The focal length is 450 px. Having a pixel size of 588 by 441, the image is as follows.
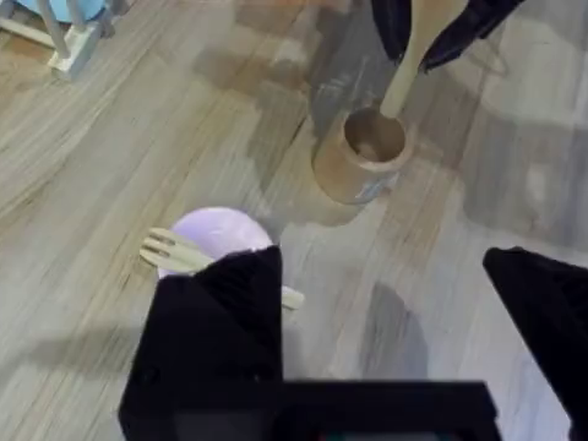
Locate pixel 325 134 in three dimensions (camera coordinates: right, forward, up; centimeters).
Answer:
(2.5, 36.7, 7.1)

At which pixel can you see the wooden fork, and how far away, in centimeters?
[177, 254], 28.9 centimeters

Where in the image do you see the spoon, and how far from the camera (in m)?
[409,67], 0.243 m

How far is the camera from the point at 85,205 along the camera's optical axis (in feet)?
1.006

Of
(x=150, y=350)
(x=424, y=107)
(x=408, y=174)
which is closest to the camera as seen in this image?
(x=150, y=350)

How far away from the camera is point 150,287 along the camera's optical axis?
296mm

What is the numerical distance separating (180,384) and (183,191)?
21.2cm

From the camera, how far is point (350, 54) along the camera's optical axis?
1.316 ft

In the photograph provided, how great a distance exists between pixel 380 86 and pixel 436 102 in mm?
53

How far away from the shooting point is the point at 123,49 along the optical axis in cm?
35.5

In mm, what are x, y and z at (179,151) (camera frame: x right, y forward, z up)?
(-87, 335, 52)

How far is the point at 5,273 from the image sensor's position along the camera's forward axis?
28.1cm

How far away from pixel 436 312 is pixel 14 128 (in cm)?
33.5

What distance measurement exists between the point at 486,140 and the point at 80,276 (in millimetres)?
347

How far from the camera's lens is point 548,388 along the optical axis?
1.087 feet

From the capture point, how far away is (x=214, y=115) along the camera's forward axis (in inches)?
13.86

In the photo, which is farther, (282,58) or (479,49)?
(479,49)

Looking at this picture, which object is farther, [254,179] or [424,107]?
[424,107]

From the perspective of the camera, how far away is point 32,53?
338 mm
